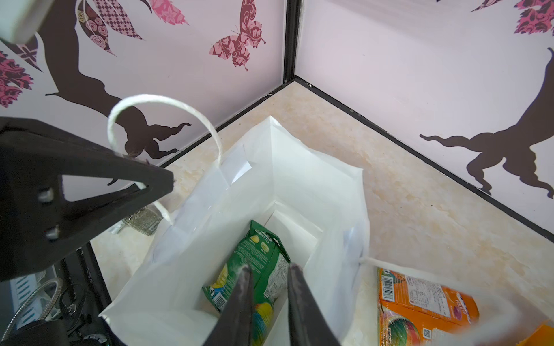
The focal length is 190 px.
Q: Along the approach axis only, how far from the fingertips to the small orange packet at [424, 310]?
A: 4.6in
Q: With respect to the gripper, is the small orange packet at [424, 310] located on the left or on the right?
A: right
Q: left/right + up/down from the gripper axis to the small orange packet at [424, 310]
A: right 10.0in, then down 9.9in
